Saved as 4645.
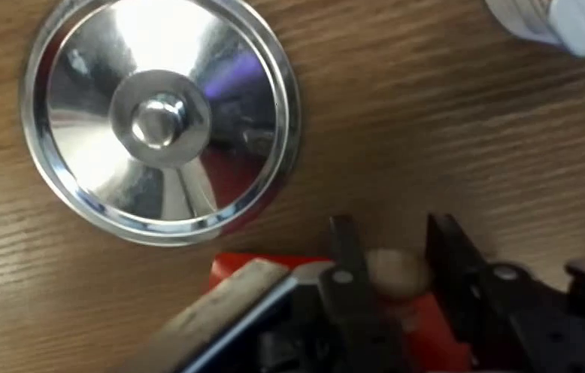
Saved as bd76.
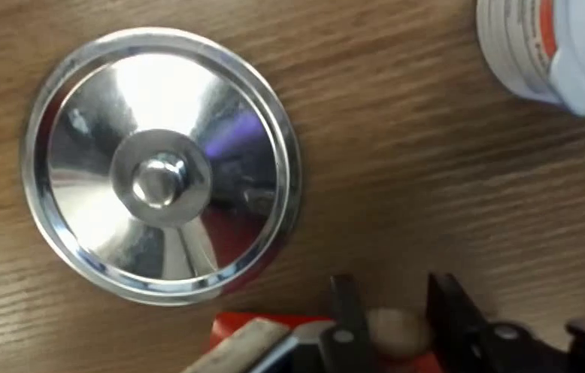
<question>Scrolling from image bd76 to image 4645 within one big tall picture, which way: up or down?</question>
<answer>down</answer>
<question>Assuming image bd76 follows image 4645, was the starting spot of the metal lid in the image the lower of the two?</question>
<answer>no</answer>
